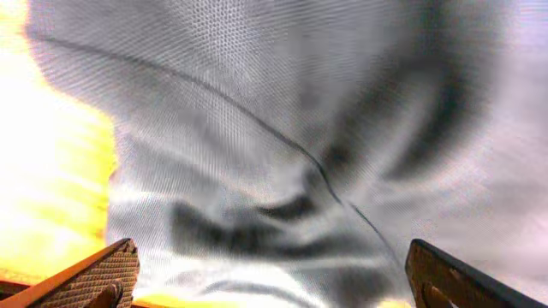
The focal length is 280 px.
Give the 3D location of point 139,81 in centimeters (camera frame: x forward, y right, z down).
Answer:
(8.7, -4.3, -2.3)

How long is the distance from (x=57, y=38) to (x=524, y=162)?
18.0cm

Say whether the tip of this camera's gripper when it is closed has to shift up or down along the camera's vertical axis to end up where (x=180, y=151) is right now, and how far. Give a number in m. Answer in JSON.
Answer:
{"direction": "up", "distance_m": 0.035}

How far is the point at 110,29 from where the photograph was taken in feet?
0.256

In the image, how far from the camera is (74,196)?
131 mm

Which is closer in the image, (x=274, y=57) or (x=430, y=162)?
(x=274, y=57)

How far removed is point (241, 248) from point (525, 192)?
14.5 centimetres

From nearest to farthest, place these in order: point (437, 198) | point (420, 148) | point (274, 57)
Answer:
point (274, 57) → point (420, 148) → point (437, 198)

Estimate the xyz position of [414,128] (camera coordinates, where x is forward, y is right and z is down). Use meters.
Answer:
(0.103, 0.052, -0.010)

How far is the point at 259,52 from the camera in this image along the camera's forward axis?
8.4cm

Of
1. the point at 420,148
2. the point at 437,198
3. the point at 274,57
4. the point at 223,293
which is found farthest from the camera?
the point at 223,293

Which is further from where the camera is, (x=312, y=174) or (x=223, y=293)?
(x=223, y=293)

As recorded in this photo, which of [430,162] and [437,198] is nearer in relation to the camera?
[430,162]

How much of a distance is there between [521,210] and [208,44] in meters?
0.175

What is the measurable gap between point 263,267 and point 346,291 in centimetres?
5.7

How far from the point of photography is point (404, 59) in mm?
87

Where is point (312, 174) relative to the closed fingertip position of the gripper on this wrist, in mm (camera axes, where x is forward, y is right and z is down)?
(23, 17, -25)

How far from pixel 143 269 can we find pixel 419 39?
0.169 metres

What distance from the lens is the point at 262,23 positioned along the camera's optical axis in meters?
0.079

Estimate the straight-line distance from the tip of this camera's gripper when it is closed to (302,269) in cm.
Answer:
7.7

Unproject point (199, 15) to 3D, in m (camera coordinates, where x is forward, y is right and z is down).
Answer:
(0.077, -0.021, -0.039)

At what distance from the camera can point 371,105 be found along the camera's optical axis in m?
0.098

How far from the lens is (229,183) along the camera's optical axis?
4.64 inches

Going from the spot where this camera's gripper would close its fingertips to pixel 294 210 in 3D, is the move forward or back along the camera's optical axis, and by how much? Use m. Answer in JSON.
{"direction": "forward", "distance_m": 0.037}

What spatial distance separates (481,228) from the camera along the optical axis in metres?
0.156

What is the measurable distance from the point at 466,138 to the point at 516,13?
0.145ft

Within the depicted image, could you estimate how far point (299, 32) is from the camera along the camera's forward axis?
0.081 m
